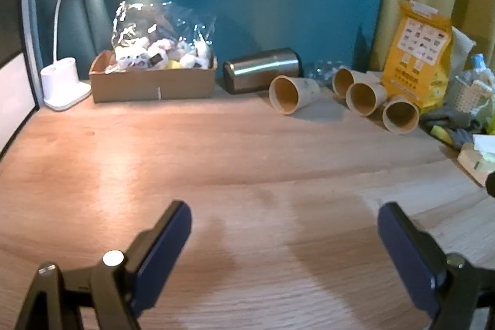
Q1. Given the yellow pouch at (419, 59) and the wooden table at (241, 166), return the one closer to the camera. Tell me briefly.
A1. Closer: the wooden table

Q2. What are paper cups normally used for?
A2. Paper cups are normally used for holding beverages.

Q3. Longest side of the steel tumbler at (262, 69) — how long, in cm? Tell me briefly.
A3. About 17.3 centimeters.

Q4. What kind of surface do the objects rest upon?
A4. The objects rest upon a light brown tabletop with a wood-grain finish.

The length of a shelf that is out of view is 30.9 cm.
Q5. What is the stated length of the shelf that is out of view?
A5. The stated length of the shelf is 30.9 cm.

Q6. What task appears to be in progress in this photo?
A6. No specific task is evident, as the gripper is open and holds nothing.

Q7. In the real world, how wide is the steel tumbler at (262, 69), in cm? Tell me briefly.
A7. Roughly 7.9 centimeters.

